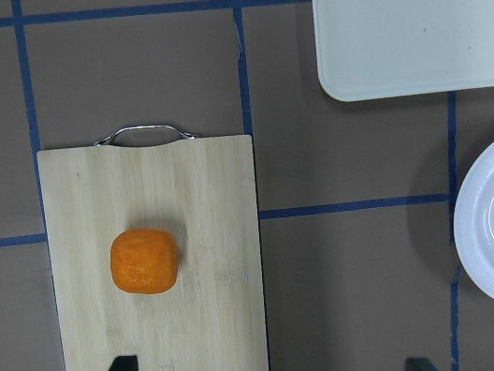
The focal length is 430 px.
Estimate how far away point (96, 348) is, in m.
0.507
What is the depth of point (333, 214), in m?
0.515
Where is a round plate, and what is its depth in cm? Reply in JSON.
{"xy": [490, 201], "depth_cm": 50.7}
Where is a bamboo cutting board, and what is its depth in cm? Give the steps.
Pixel: (195, 334)
Edge pixels: (55, 288), (260, 272)
Size in pixels = √((260 - 55)² + (288 - 272)²) = 206 px
Physical size ≈ 23.7 cm
Depth = focal length · physical size / size in pixels = 430 · 23.7 / 206 = 49.5 cm
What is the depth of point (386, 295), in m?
0.531
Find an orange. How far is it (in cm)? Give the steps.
Pixel: (143, 252)
Edge pixels: (110, 261), (177, 261)
Size in pixels = 177 - 110 = 67 px
Physical size ≈ 6.7 cm
Depth = focal length · physical size / size in pixels = 430 · 6.7 / 67 = 43.0 cm
